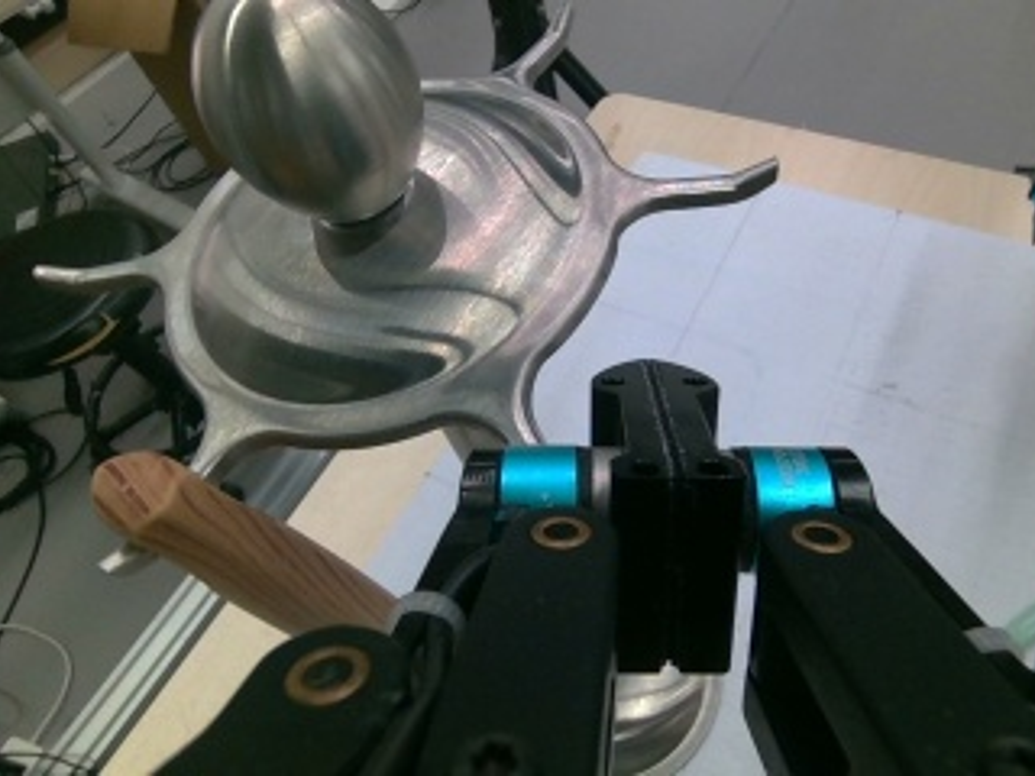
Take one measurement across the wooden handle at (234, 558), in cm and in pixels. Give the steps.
True span ≈ 1.8 cm
Edges: (216, 589), (259, 516)
Span in pixels = √((259 - 216)² + (589 - 516)²) = 85 px
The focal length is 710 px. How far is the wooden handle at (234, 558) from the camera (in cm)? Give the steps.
Distance = focal length × true span / span in pixels = 710 × 1.8 / 85 = 15.0 cm
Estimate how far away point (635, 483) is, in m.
0.087
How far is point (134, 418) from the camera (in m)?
1.271
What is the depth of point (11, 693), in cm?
114.6
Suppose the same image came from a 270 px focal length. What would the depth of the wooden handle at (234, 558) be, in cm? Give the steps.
Distance = focal length × true span / span in pixels = 270 × 1.8 / 85 = 5.7 cm
